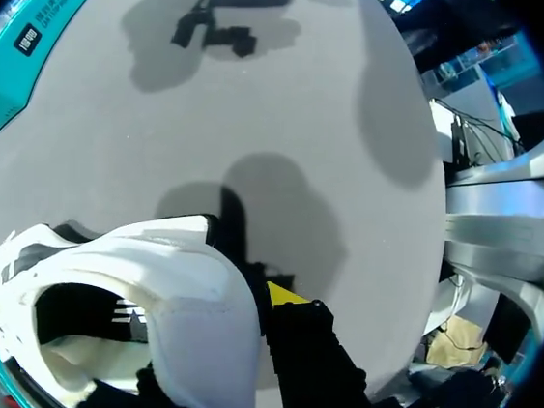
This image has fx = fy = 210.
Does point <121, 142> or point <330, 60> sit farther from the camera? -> Point <330, 60>.
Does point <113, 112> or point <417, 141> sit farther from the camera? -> Point <417, 141>.
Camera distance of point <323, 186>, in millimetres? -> About 169 mm.
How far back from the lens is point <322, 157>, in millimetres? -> About 169 mm.
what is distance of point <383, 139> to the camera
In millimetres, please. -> About 181 mm.
